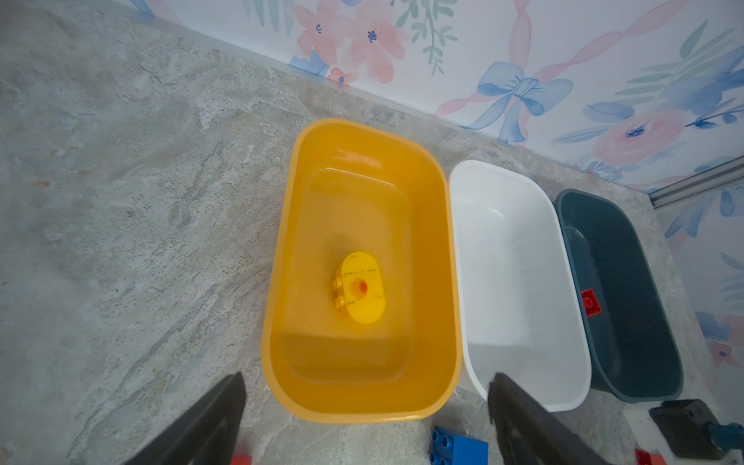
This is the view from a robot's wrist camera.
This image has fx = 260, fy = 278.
fingertip plane to the yellow brick at pixel (x=363, y=287) = 5.4 in
